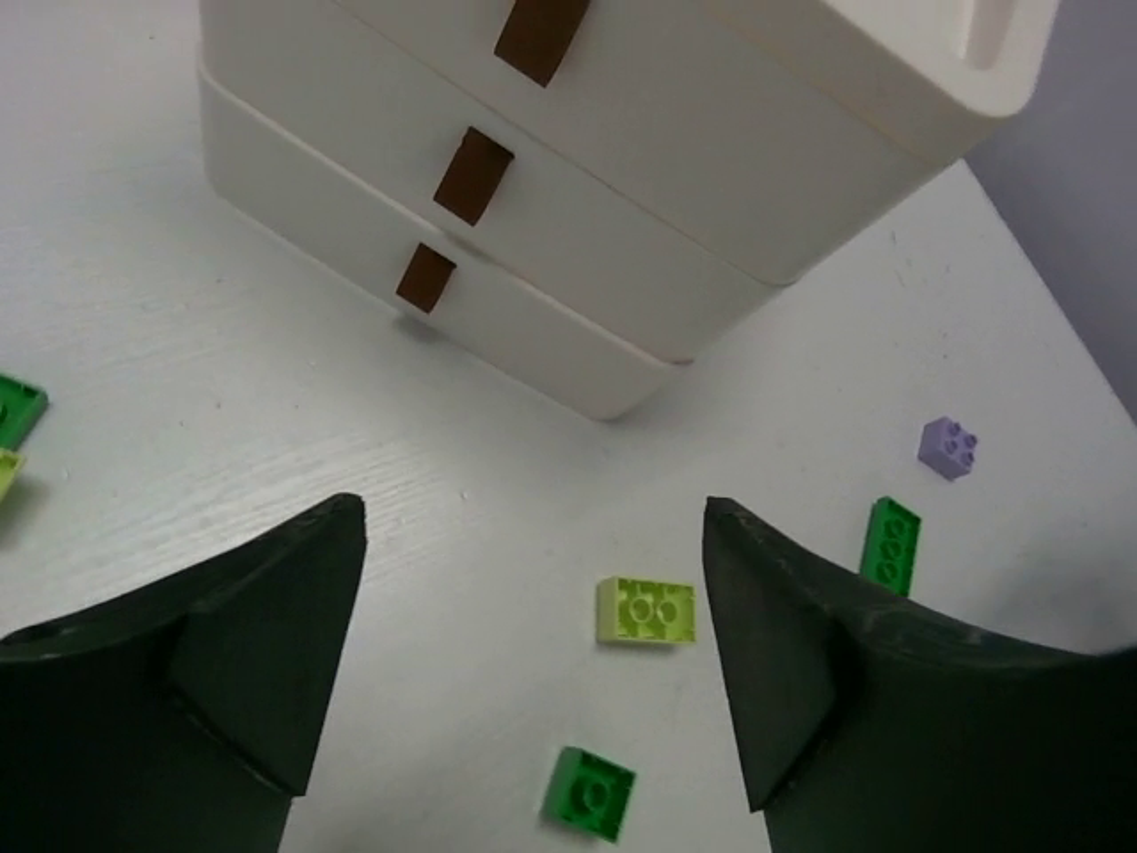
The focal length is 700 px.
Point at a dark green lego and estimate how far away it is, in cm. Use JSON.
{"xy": [590, 789], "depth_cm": 32.1}
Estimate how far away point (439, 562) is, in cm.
34.7
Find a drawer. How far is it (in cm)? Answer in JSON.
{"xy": [290, 187], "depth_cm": 33.2}
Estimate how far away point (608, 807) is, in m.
0.319
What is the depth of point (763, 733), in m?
0.105
